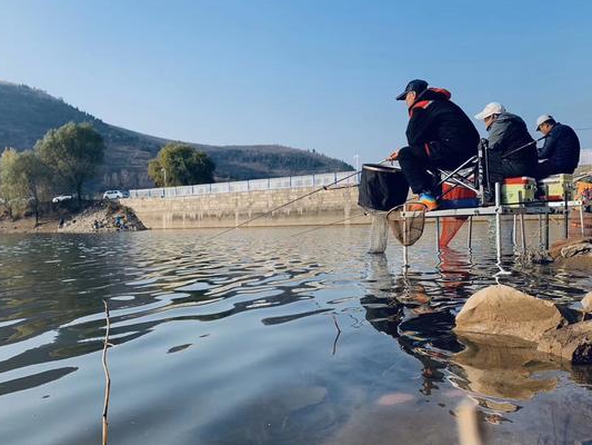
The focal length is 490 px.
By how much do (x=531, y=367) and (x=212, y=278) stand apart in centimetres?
748

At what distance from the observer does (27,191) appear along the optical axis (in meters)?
68.9

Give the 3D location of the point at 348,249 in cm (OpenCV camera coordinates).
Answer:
(178, 93, 1651)

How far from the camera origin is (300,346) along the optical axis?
463 cm

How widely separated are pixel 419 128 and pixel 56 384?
7.33 m

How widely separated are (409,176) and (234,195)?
5123cm

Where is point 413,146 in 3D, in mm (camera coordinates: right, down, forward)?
(2255, -1455, 9270)

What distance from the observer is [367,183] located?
10624 millimetres

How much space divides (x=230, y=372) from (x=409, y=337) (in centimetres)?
174

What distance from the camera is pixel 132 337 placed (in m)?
5.38

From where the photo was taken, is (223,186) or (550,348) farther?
(223,186)

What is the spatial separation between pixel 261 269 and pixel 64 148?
70.5 m

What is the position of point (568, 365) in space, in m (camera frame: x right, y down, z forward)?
(2.06, 1.08, 3.61)

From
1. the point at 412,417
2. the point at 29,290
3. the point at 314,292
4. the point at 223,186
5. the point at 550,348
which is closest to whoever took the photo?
the point at 412,417

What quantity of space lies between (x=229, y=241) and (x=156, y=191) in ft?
150

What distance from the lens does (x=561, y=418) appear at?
267 centimetres

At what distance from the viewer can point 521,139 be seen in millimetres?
9701

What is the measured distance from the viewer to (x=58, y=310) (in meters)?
7.24

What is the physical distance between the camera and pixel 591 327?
3911 mm

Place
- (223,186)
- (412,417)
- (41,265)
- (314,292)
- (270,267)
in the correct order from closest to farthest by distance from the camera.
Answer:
(412,417), (314,292), (270,267), (41,265), (223,186)

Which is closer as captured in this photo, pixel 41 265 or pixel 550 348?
pixel 550 348

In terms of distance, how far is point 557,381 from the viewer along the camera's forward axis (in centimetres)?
329

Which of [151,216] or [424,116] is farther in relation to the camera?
[151,216]
